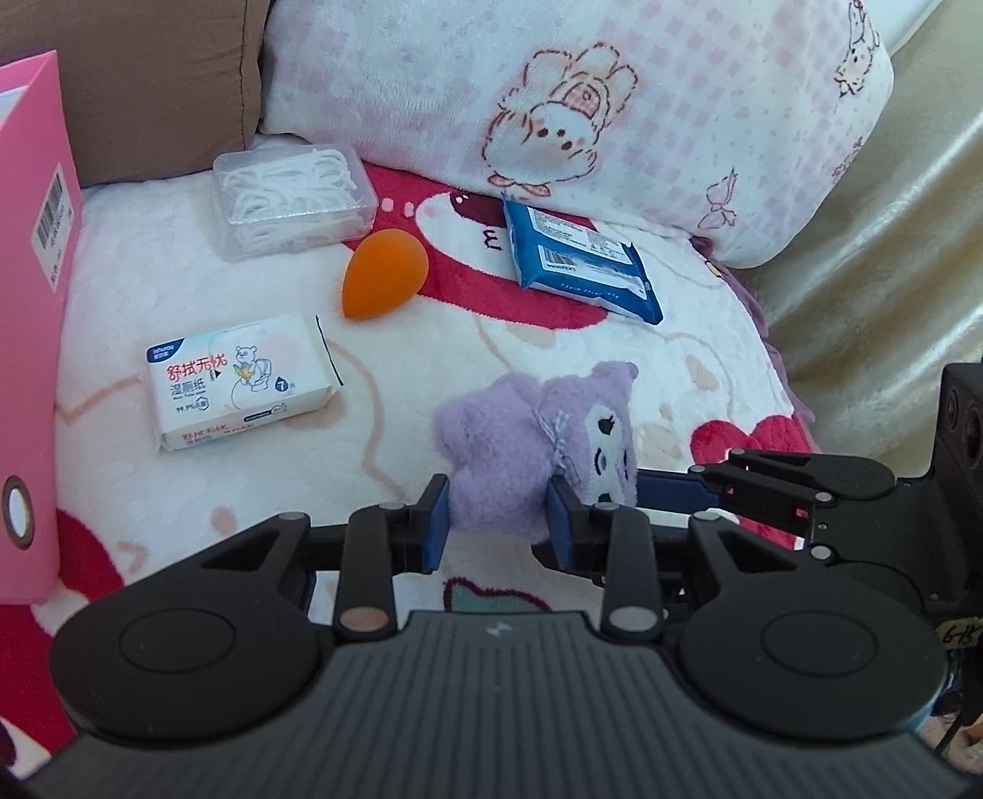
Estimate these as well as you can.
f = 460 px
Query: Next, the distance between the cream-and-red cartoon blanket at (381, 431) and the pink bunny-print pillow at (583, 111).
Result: approximately 25.5 cm
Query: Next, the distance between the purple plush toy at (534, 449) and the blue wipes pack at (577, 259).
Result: approximately 19.4 cm
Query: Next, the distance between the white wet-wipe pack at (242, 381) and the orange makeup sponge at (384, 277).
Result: approximately 8.7 cm
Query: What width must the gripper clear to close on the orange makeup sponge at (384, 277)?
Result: approximately 4.9 cm
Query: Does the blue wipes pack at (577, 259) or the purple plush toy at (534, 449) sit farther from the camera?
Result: the blue wipes pack
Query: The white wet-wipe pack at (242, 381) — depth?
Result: approximately 17.0 cm
